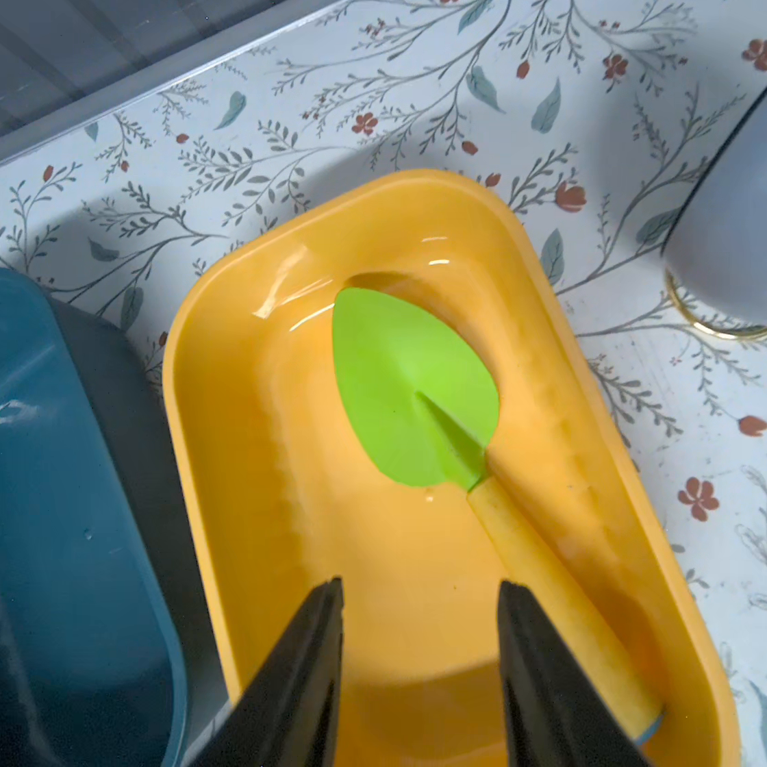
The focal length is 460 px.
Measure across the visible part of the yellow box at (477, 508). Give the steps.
True span: about 16.3 cm
Edges: (214, 628), (622, 443)
Span in pixels = sqrt((622 - 214)^2 + (628 - 443)^2) = 448 px
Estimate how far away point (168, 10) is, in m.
0.317
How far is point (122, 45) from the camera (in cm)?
32.8
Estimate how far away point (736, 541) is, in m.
0.205
